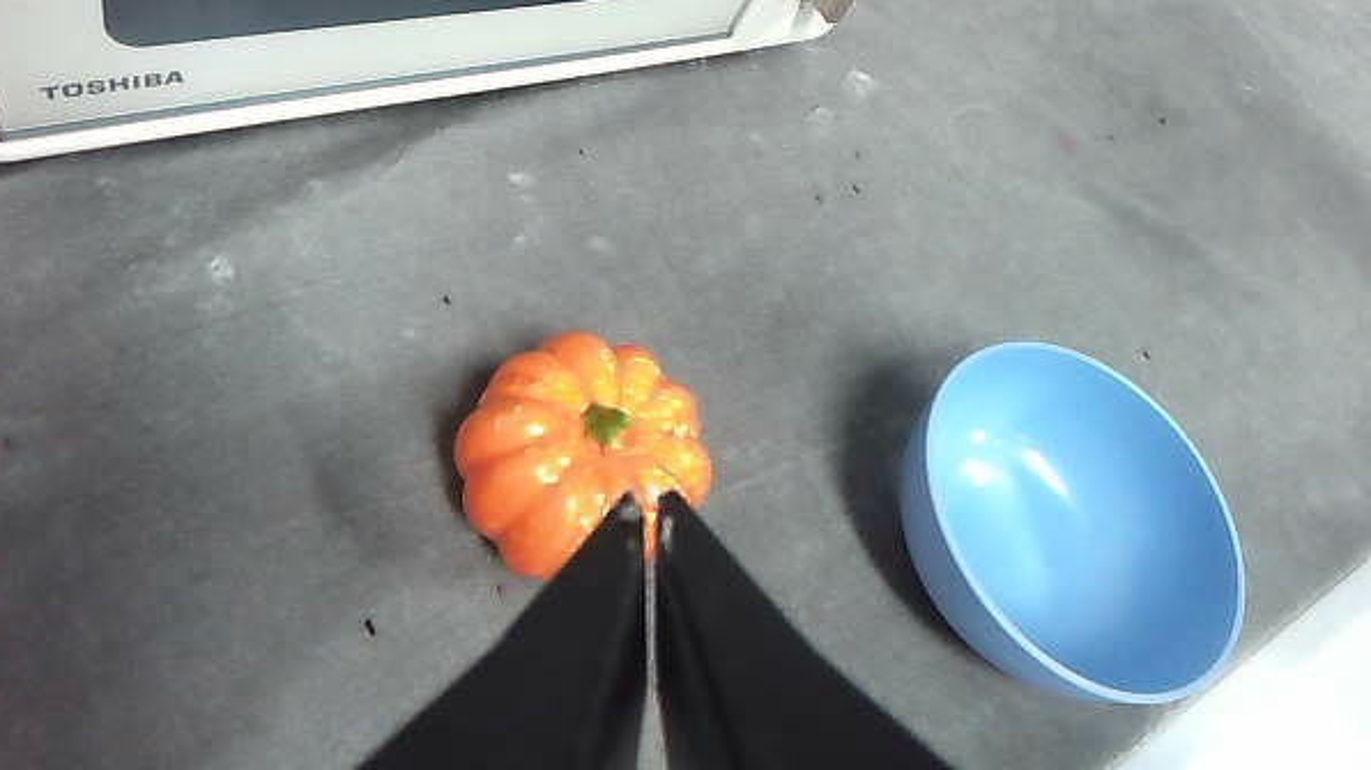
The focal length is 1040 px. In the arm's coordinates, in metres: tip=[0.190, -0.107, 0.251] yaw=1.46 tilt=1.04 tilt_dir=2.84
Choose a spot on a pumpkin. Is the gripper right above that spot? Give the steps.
Pumpkin: at (569, 447)
Where the gripper would land: below the image
Gap right in the image: about 0.028 m
Gap up in the image: about 0.107 m
Image right, in the arm's axes = (cos(yaw), sin(yaw)) = (cos(1.46), sin(1.46)) = (0.111, 0.994)
Image up, in the arm's axes = (-sin(yaw), cos(yaw)) = (-0.994, 0.111)
Move = gap right * image right + gap up * image up = 0.028 * (0.111, 0.994) + 0.107 * (-0.994, 0.111) = (-0.103, 0.040) m
Goal = tip + move = (0.190, -0.107) + (-0.103, 0.040) = (0.087, -0.067) m
Length of the move = sqrt((-0.103)^2 + 0.040^2) = 0.110 m
Lined up (within 0.02 m)? 0.110 >= 0.02, so no
